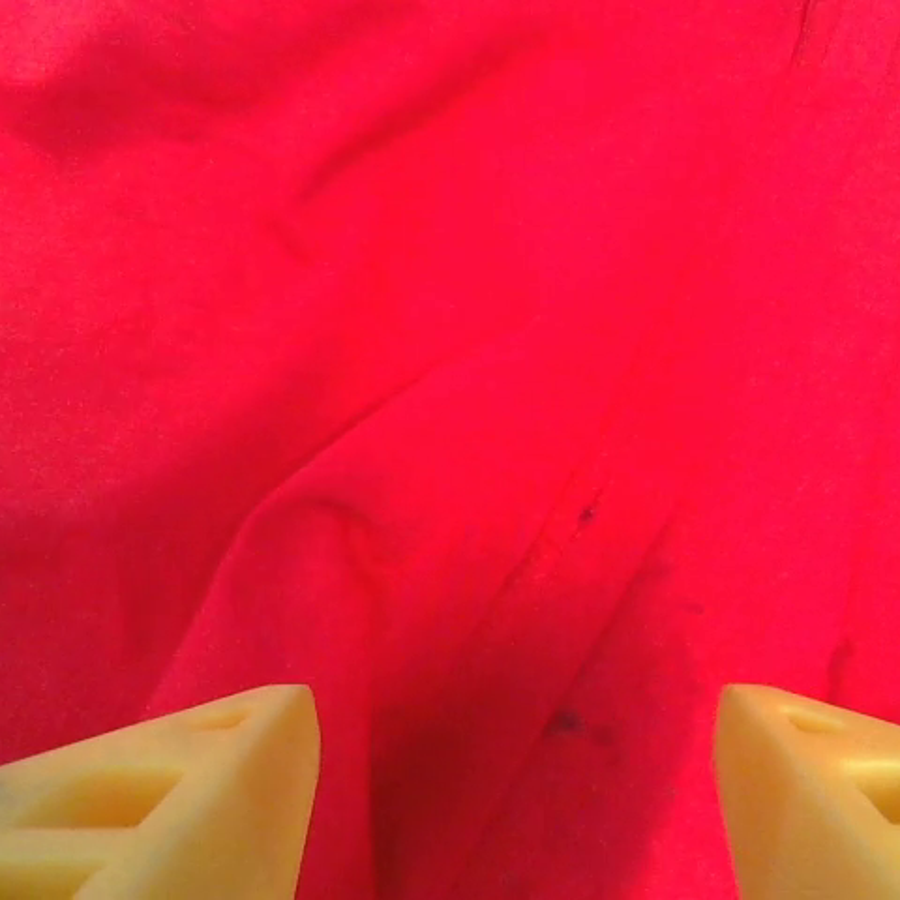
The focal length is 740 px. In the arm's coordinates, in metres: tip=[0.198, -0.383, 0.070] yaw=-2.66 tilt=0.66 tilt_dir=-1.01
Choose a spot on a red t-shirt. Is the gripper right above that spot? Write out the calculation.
Red t-shirt: at (501, 374)
Going straight down, the gripper lands at: (532, 686)
Error right in the image ≈ -0.006 m
Error up in the image ≈ 0.062 m
Image right, in the arm's axes = (cos(yaw), sin(yaw)) = (cos(-2.66), sin(-2.66)) = (-0.886, -0.463)
Image up, in the arm's axes = (-sin(yaw), cos(yaw)) = (0.463, -0.886)
Move = error right × image right + error up × image up = -0.006 × (-0.886, -0.463) + 0.062 × (0.463, -0.886) = (0.034, -0.052) m
Target = tip + move = (0.198, -0.383) + (0.034, -0.052) = (0.232, -0.435) m
Distance to move = √(0.034² + (-0.052)²) = 0.062 m
Lined up (within 0.02 m)? 0.062 ≥ 0.02, so no
